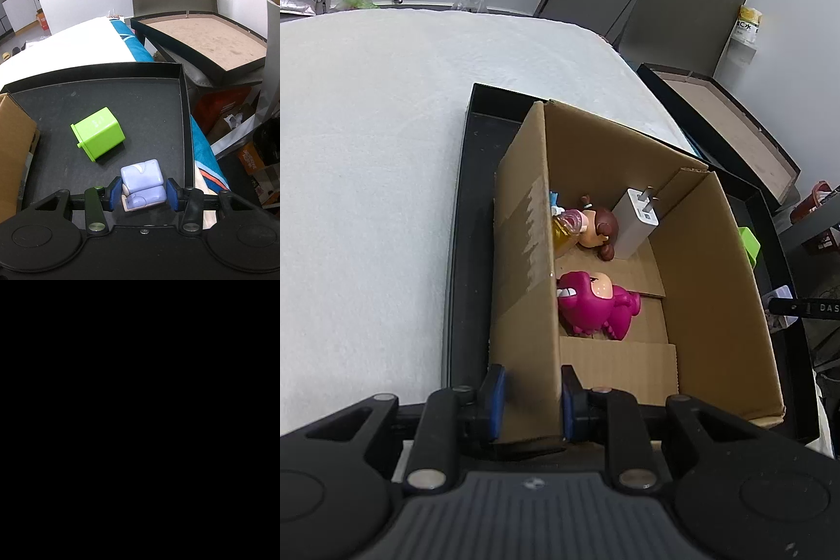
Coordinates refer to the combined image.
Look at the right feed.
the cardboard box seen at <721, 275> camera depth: 23.3 centimeters
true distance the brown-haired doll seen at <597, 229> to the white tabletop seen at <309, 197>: 21.7 centimeters
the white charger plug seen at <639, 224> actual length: 4.9 centimeters
